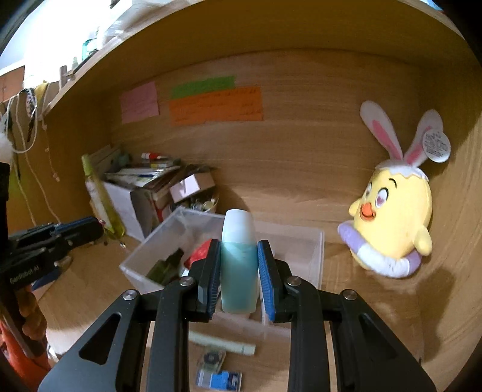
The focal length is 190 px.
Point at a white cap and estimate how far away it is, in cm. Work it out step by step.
Location: (238, 228)
Edge pixels: (223, 224), (254, 228)
Size in the image = sqrt((254 - 223)^2 + (228 - 224)^2) = 31 px
Physical size: about 2.1 cm
Depth = focal length * physical size / size in the image = 190 * 2.1 / 31 = 12.9 cm
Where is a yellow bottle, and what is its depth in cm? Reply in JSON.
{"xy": [106, 211], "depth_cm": 35.0}
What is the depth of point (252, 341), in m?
0.189
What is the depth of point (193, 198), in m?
0.388
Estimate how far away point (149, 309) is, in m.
0.061
